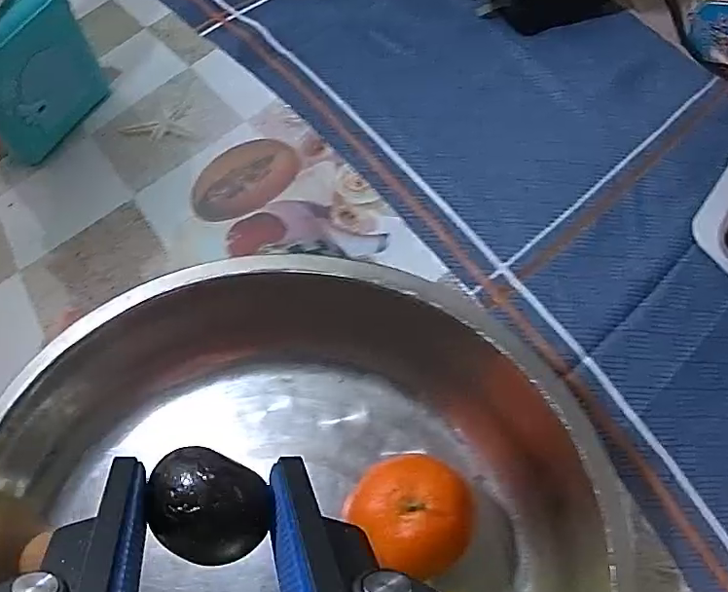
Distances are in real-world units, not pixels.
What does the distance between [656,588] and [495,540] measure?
0.07 meters

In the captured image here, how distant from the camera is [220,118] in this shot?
0.925ft

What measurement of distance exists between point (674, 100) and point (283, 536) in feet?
0.94

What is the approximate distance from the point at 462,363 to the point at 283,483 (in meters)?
0.10

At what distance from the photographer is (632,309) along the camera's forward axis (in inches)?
8.78

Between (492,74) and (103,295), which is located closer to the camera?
(103,295)

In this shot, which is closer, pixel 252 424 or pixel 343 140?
pixel 252 424

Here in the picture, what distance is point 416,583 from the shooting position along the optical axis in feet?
0.27

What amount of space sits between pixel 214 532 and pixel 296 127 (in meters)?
0.21

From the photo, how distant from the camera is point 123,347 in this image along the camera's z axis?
204mm

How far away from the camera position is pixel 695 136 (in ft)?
0.85

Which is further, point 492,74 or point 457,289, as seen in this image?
point 492,74

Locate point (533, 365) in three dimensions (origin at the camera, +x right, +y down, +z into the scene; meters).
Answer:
(0.054, 0.021, 0.181)

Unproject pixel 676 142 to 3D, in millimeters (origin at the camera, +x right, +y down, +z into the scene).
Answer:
(158, -73, 258)

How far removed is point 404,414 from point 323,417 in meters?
0.03

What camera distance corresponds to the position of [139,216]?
259mm

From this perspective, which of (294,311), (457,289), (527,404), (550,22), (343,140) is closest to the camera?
(527,404)

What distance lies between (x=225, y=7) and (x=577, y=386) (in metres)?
0.29

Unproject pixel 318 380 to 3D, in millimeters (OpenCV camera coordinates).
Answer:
(-16, 31, 216)

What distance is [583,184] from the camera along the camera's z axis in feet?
0.82

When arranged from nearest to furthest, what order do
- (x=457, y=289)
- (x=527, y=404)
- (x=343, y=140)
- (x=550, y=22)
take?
(x=527, y=404), (x=457, y=289), (x=343, y=140), (x=550, y=22)

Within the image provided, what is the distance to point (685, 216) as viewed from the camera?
9.45 inches

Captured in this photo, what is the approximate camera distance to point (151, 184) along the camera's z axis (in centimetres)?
26.7
